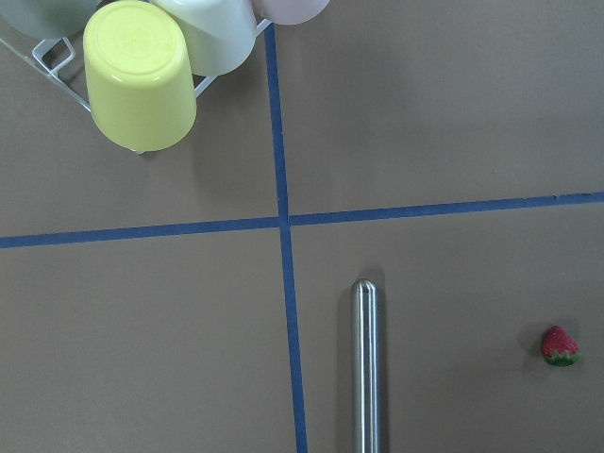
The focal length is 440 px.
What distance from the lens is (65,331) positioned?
0.394 metres

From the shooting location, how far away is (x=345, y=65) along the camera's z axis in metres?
0.419

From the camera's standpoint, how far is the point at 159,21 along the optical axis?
0.847 feet

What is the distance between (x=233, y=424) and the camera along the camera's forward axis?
39.9 cm

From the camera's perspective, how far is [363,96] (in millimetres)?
419

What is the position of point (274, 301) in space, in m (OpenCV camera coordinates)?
(-0.026, 0.067, 0.406)

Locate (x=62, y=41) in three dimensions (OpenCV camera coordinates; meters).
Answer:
(-0.221, -0.174, 0.403)

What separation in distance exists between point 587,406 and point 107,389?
0.450 m

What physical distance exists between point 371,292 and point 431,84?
0.682ft

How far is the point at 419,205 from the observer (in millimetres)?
417

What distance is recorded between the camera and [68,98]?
1.323 ft

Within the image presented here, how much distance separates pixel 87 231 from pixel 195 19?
0.226 metres

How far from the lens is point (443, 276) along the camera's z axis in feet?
1.363

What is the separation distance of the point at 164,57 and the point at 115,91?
35 millimetres

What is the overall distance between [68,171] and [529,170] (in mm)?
435

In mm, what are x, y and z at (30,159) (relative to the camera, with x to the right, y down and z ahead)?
(-248, -64, 399)

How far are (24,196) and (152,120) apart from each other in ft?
0.637

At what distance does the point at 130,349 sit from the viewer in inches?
15.62
